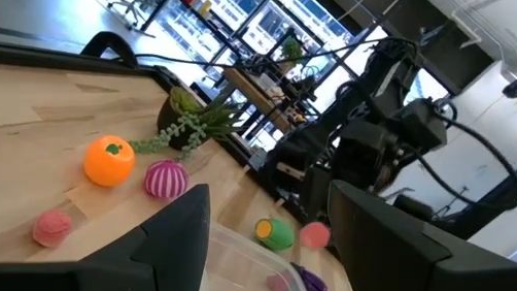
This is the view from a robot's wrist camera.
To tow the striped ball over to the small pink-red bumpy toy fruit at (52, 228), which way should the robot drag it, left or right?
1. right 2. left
2
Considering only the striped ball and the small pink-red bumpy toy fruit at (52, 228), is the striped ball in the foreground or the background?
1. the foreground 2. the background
2
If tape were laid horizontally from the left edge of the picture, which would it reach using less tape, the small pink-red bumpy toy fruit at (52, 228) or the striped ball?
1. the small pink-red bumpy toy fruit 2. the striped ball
1
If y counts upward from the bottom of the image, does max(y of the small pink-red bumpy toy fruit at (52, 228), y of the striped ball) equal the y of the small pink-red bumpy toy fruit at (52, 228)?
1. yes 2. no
2
